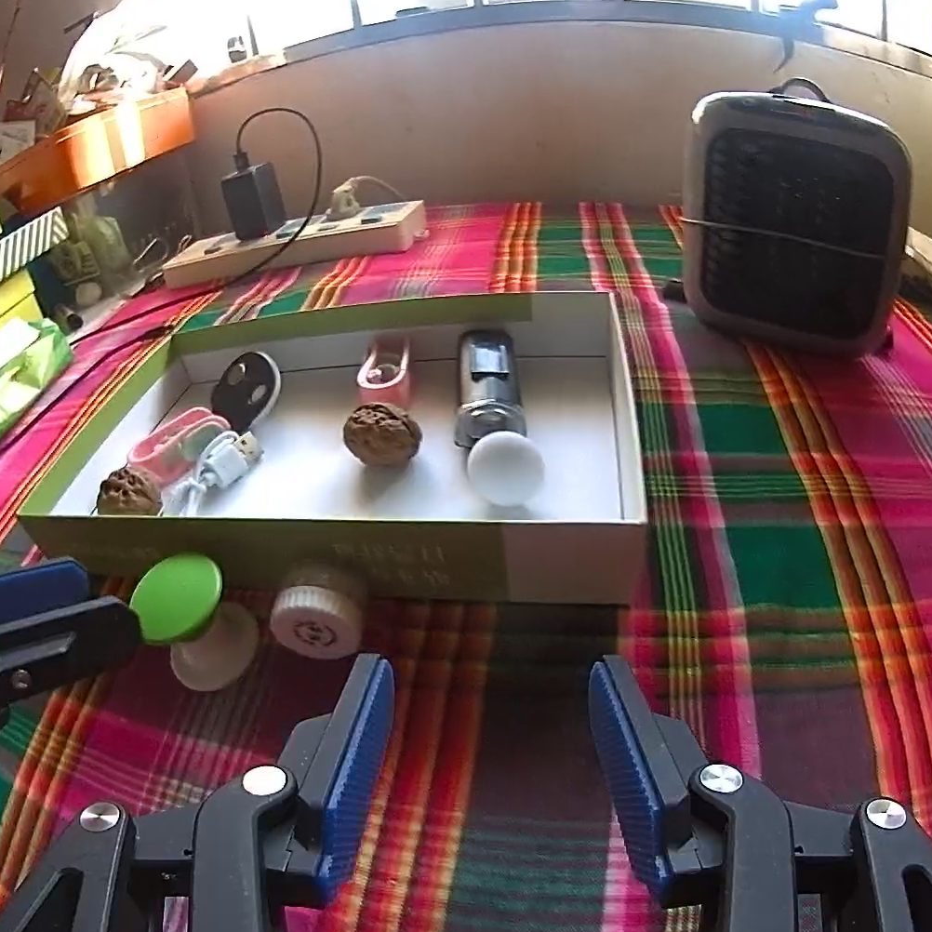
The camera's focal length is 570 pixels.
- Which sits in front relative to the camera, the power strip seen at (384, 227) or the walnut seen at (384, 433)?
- The walnut
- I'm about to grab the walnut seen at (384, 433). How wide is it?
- Approx. 0.029 m
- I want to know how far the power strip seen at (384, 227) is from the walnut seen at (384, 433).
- Approx. 0.289 m
